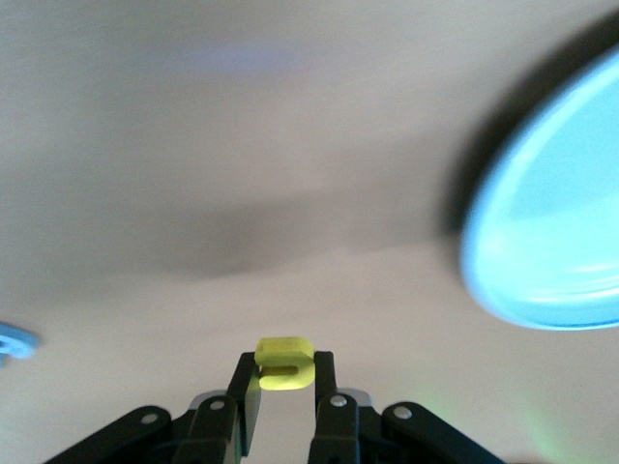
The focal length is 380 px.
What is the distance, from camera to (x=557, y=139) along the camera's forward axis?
0.174 meters

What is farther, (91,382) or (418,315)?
(91,382)

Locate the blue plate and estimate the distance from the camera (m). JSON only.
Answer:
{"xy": [555, 243], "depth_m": 0.219}

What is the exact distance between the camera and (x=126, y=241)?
0.212m

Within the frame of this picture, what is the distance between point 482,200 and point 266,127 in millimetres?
107

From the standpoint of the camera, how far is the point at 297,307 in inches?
10.14

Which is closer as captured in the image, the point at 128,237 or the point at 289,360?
the point at 289,360

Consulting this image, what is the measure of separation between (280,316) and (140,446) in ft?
0.540

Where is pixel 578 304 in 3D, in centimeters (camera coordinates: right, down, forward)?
(17.7, 4.7, 24.6)

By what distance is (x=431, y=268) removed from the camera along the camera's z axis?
237 mm

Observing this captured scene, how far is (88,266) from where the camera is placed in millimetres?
223

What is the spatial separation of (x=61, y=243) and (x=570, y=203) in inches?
11.15

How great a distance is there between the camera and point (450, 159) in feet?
0.610

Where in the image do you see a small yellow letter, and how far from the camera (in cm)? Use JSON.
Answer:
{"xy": [284, 350], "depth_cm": 15.0}

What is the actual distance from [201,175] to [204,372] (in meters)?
0.190

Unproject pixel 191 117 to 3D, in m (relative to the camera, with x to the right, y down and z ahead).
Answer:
(-0.054, -0.052, 0.167)

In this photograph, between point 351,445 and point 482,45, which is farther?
point 482,45

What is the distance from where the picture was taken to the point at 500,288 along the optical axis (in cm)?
22.9

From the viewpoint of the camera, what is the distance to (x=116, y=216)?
20.0cm
